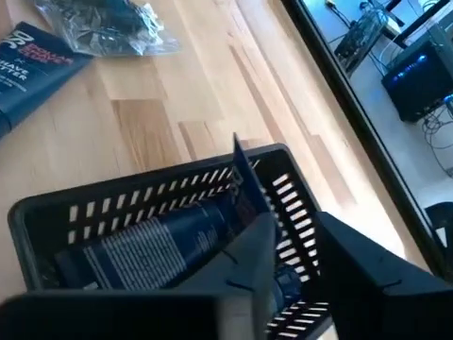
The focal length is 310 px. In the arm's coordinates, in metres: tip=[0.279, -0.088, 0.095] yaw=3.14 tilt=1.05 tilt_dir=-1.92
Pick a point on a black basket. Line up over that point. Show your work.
Black basket: at (65, 217)
Where the gripper would land: (193, 287)
Error right in the picture: about -0.075 m
Error up in the picture: about 0.010 m
Picture right, in the arm's axes = (cos(yaw), sin(yaw)) = (cos(3.14), sin(3.14)) = (-1.000, 0.002)
Picture up, in the arm's axes = (-sin(yaw), cos(yaw)) = (-0.002, -1.000)
Move = error right * picture right + error up * picture up = -0.075 * (-1.000, 0.002) + 0.010 * (-0.002, -1.000) = (0.075, -0.010) m
Goal = tip + move = (0.279, -0.088) + (0.075, -0.010) = (0.354, -0.098) m
Length of the move = sqrt(0.075^2 + (-0.010)^2) = 0.076 m
Lined up before the move (within 0.02 m)? 0.076 >= 0.02, so no
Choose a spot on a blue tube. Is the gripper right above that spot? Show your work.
Blue tube: at (21, 72)
Where the gripper would land: (193, 287)
Error right in the picture: about -0.124 m
Error up in the picture: about 0.093 m
Picture right, in the arm's axes = (cos(yaw), sin(yaw)) = (cos(3.14), sin(3.14)) = (-1.000, 0.002)
Picture up, in the arm's axes = (-sin(yaw), cos(yaw)) = (-0.002, -1.000)
Move = error right * picture right + error up * picture up = -0.124 * (-1.000, 0.002) + 0.093 * (-0.002, -1.000) = (0.124, -0.093) m
Goal = tip + move = (0.279, -0.088) + (0.124, -0.093) = (0.403, -0.181) m
Length of the move = sqrt(0.124^2 + (-0.093)^2) = 0.155 m
Lined up (within 0.02 m)? 0.155 >= 0.02, so no
